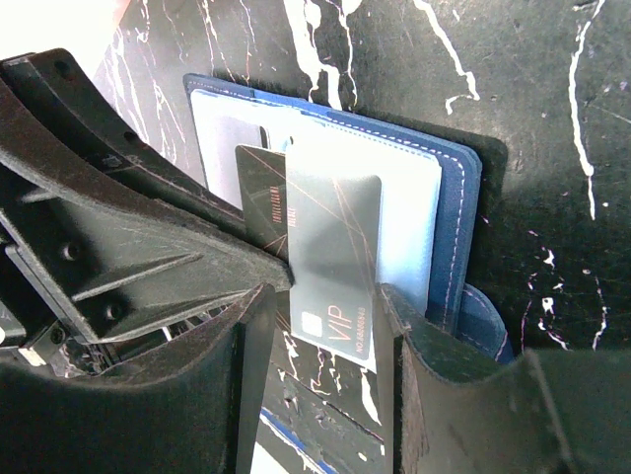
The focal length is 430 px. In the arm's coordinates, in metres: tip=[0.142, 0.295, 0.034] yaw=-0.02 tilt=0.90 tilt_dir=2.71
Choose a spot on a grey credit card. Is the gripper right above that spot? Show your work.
Grey credit card: pixel (332, 202)
Where the gripper would land: (345, 278)
Gap right in the picture ≈ -0.006 m
Gap up in the picture ≈ 0.029 m
Picture right, in the arm's axes = (cos(yaw), sin(yaw)) = (cos(-0.02), sin(-0.02)) = (1.000, -0.020)
Picture up, in the arm's axes = (-sin(yaw), cos(yaw)) = (0.020, 1.000)
Move = gap right * picture right + gap up * picture up = -0.006 * (1.000, -0.020) + 0.029 * (0.020, 1.000) = (-0.005, 0.029) m
New position = tip + move = (0.142, 0.295) + (-0.005, 0.029) = (0.137, 0.324) m
Length of the move = sqrt((-0.005)^2 + 0.029^2) = 0.029 m
Lined up (within 0.02 m)? 0.029 >= 0.02, so no
